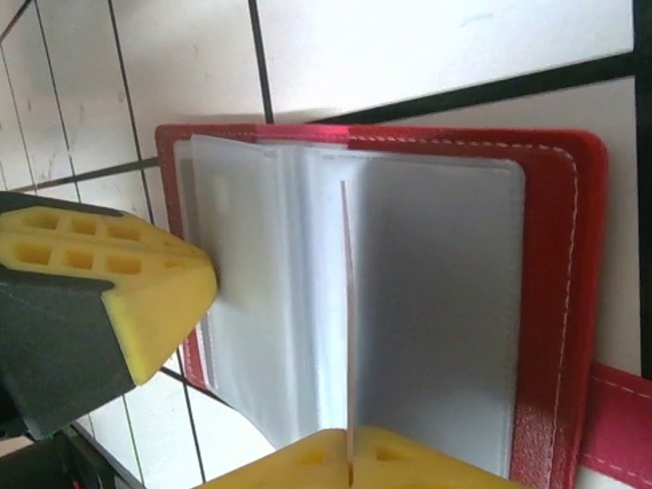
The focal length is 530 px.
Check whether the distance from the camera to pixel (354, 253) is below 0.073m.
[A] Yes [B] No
B
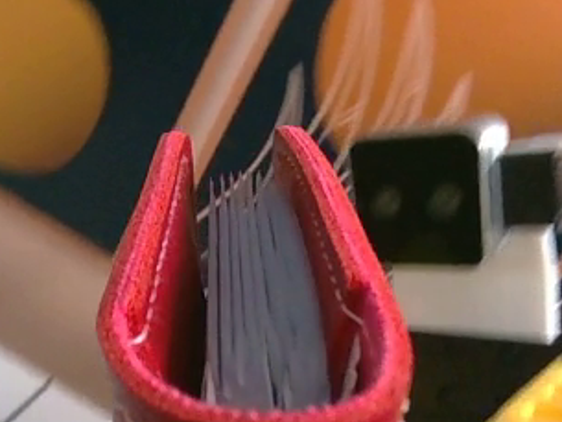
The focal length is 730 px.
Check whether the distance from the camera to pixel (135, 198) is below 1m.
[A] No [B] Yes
B
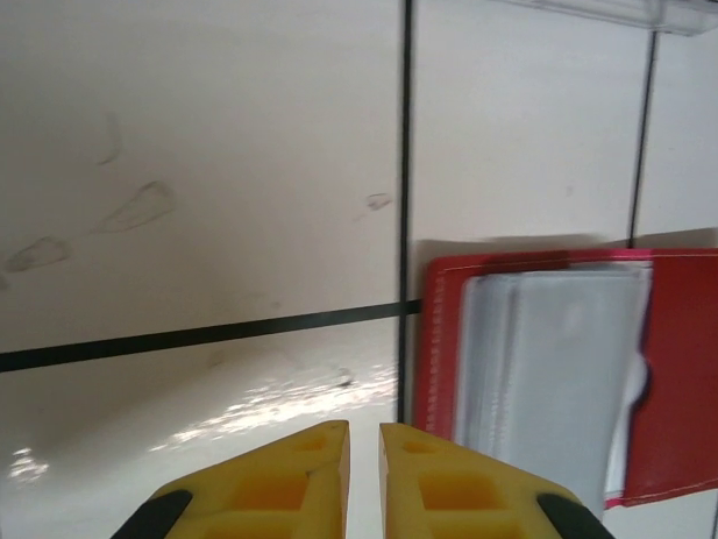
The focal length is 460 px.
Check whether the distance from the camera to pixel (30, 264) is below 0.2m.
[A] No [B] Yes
B
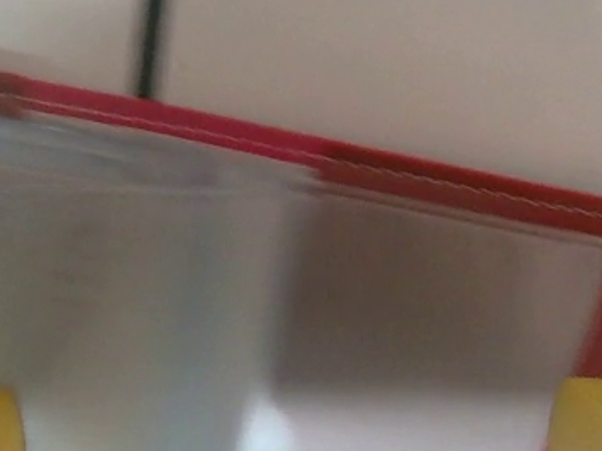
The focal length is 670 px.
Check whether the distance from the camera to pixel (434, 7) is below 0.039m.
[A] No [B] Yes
A
